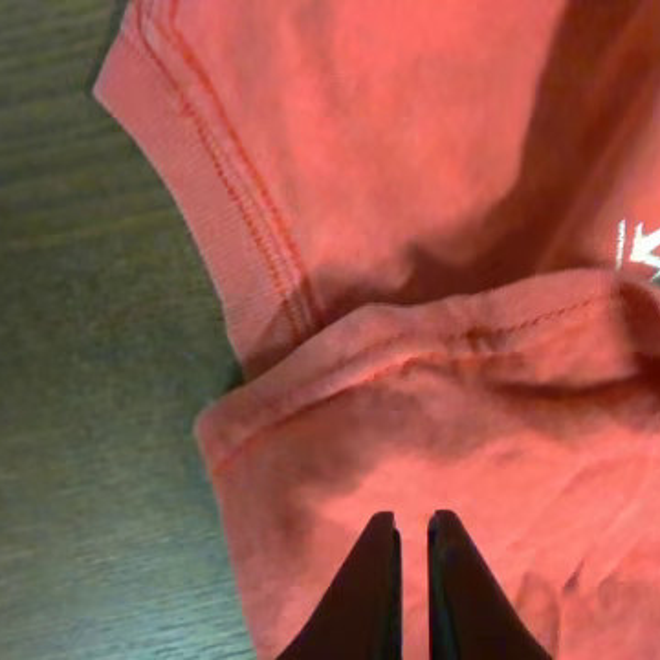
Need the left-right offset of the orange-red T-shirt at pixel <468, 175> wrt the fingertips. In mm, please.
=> Right by 12 millimetres
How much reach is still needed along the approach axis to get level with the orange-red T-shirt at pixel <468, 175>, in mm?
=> 69 millimetres
